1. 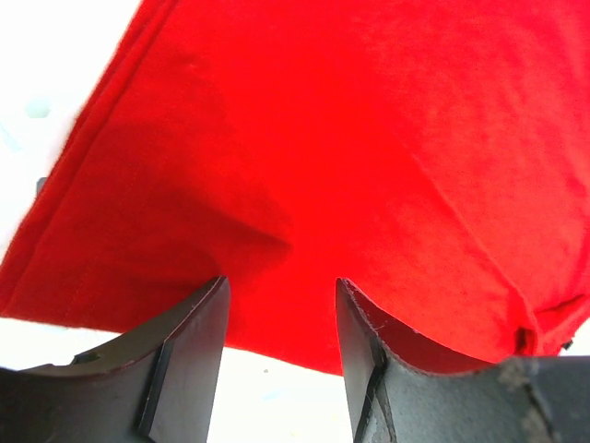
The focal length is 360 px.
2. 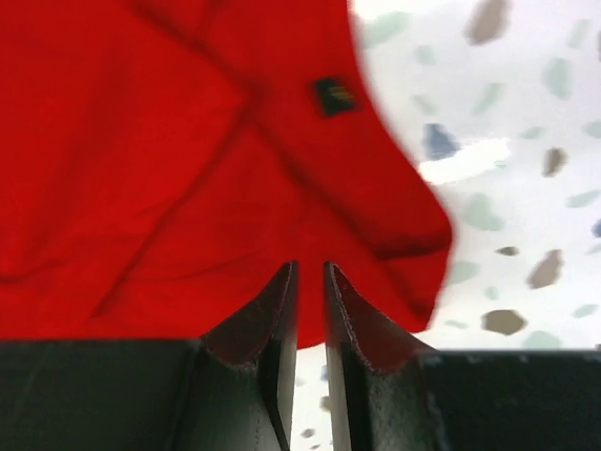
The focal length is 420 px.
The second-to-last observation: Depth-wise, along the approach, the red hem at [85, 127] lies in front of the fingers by 0.5 inches.
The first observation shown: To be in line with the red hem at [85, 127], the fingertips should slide 2.3 inches to the left.
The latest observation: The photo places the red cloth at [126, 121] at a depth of 7.3 inches.
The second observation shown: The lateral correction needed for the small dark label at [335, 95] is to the right.
